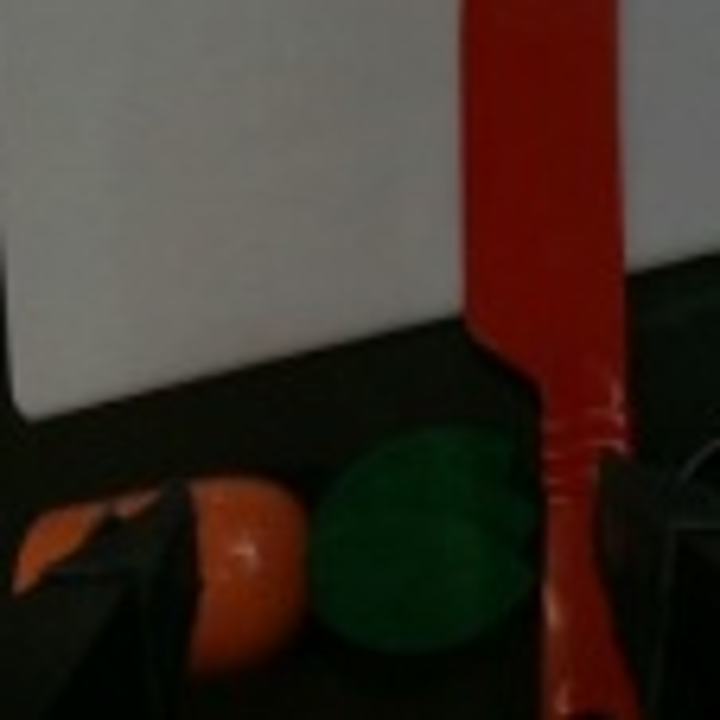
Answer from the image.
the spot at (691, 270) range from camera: 23.2 cm.
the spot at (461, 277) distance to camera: 24.7 cm.
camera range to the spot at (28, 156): 29.0 cm.
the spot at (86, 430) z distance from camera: 28.1 cm.
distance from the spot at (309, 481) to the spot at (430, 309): 4.6 cm.
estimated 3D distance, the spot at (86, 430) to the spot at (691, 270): 16.4 cm.
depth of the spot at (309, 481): 25.9 cm.
